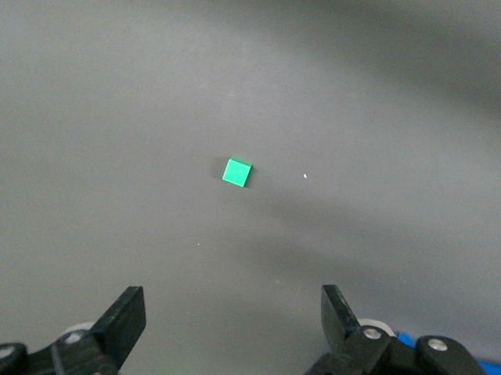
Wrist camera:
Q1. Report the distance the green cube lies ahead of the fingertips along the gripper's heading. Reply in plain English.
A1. 34.4 cm from the fingertips.

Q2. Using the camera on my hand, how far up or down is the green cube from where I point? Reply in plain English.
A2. Shift 6.4 cm up to line up.

